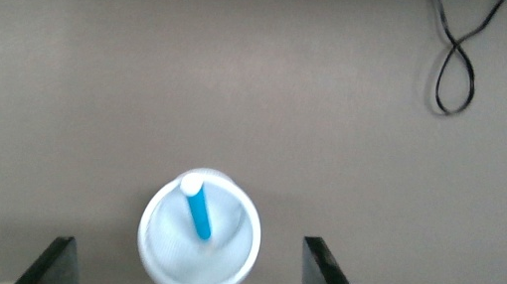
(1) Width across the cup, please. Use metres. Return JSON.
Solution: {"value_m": 0.092}
